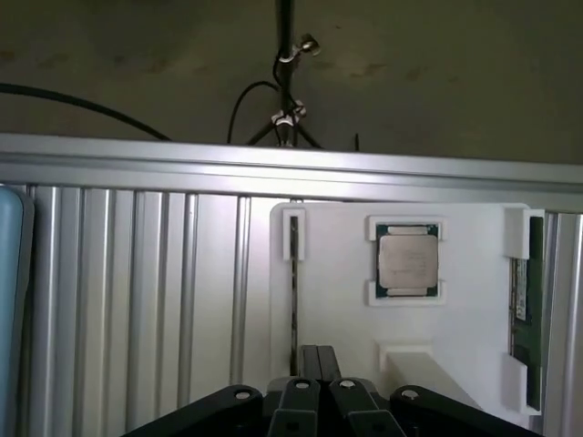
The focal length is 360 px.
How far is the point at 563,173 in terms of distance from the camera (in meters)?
0.28

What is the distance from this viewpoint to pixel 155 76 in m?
1.12

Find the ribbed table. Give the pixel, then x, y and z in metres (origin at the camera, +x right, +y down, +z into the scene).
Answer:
(137, 300), at (-0.116, 0.059, 0.270)

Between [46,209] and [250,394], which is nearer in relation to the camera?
[250,394]

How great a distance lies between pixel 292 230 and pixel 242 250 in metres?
0.05

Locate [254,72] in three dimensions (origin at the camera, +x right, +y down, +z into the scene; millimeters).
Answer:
(-114, -476, 1130)

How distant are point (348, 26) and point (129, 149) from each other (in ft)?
3.58

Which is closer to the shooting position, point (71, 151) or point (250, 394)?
point (250, 394)

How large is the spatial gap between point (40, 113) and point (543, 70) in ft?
5.30

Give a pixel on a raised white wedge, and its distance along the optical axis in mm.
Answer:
(424,365), 241 mm

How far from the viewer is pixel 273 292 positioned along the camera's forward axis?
269 millimetres

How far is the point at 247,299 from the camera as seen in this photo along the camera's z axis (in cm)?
27.2

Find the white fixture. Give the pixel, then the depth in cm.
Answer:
(337,300), 26.7 cm

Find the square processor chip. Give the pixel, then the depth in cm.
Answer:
(407, 259), 25.5 cm

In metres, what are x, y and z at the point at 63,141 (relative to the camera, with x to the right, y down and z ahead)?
(-0.171, -0.061, 0.267)

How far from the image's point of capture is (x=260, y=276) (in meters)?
0.27

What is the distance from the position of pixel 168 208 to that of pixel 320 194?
0.12m

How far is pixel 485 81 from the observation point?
115.4cm

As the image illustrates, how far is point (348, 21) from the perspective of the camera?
114.5 cm

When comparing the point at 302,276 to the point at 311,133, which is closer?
the point at 302,276

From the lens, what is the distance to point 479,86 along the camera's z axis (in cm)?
115.2

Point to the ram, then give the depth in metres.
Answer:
[521,291], 0.256 metres
